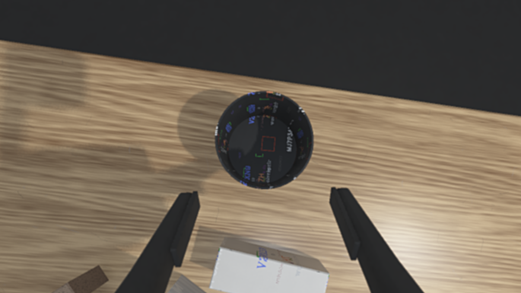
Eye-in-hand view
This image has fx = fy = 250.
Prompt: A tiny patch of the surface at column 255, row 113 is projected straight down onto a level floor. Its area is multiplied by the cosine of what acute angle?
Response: 86 deg

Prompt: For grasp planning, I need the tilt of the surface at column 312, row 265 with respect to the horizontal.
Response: 89 deg

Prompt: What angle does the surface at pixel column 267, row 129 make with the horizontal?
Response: 0 deg

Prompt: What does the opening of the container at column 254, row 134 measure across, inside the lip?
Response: 2.3 inches

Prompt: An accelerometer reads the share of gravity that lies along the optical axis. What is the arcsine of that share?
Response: 83 deg

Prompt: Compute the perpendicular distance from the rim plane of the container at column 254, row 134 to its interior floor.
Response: 2.0 inches

